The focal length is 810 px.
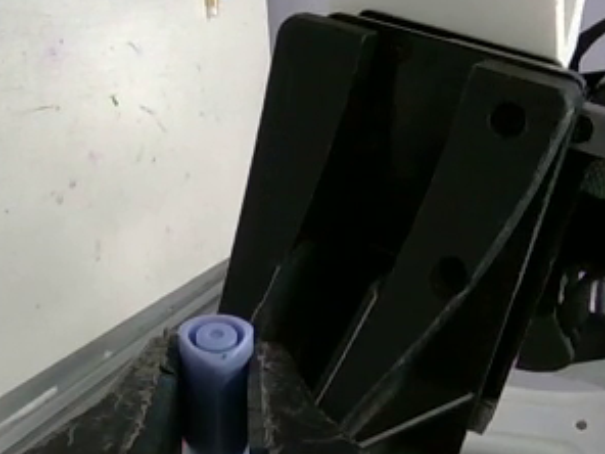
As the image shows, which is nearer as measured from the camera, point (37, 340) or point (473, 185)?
point (473, 185)

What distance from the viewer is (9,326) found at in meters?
0.45

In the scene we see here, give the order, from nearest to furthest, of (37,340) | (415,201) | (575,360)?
(415,201) → (575,360) → (37,340)

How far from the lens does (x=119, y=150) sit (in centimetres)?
54.9

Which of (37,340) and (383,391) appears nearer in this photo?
(383,391)

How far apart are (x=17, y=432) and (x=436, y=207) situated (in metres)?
0.39

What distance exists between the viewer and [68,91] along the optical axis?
0.50 meters

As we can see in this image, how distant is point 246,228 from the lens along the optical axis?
0.18 meters

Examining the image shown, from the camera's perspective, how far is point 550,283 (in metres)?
0.28

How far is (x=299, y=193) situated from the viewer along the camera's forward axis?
0.18 metres

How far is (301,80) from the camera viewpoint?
17.9cm

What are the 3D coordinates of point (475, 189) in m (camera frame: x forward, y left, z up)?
(0.165, -0.035, 0.007)

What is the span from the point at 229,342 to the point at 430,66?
8.3cm

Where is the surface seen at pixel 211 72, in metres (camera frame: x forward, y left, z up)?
(0.672, 0.076, 0.128)

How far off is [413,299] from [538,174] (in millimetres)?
35

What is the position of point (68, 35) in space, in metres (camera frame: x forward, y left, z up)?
(0.495, 0.145, 0.118)

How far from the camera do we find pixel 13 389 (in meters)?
0.46

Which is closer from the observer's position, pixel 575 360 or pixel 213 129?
pixel 575 360

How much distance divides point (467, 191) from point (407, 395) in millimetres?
51

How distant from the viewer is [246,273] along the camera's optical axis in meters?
0.17

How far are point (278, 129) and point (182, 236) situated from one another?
46.8 cm

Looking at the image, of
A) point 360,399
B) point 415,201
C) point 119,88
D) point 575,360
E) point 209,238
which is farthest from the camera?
point 209,238

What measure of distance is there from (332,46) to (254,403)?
0.09 meters
